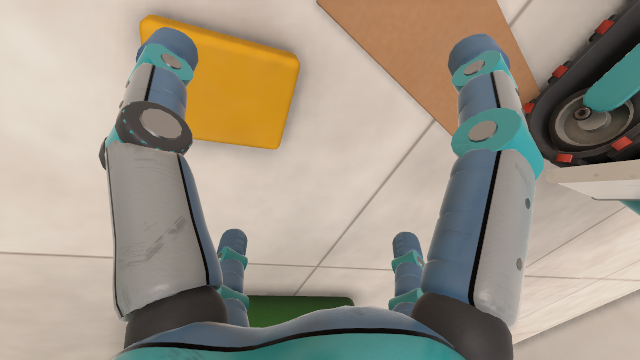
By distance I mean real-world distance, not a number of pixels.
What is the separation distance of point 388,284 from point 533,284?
23.20 inches

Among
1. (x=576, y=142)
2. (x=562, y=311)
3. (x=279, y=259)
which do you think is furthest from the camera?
(x=562, y=311)

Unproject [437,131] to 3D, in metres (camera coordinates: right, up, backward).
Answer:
(0.129, 0.053, -0.284)

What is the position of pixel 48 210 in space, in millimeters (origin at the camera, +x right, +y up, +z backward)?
(-256, -29, -245)

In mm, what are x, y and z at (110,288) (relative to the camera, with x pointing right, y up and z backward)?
(-282, -146, -348)

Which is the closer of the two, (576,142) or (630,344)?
(576,142)

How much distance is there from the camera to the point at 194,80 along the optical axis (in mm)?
175

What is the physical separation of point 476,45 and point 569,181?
23.0cm

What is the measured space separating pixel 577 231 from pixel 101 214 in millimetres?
864

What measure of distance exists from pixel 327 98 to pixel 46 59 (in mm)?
194

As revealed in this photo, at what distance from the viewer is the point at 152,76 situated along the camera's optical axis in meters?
0.07

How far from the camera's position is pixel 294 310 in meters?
0.46

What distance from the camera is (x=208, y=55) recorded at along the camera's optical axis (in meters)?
0.17

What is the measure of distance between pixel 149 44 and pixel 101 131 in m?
0.18

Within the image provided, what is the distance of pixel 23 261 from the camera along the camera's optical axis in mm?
282

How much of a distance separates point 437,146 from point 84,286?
47.4 centimetres

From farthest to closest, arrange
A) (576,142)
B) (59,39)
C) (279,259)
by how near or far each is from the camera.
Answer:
(279,259) > (576,142) > (59,39)

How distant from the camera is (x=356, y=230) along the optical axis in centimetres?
38.3

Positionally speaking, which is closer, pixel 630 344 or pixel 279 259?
pixel 279 259

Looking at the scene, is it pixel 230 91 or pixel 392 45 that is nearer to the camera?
pixel 230 91

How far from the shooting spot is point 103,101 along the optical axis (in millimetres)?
192

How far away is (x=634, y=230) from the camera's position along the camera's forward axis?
0.66m

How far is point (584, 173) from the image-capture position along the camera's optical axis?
0.22 metres
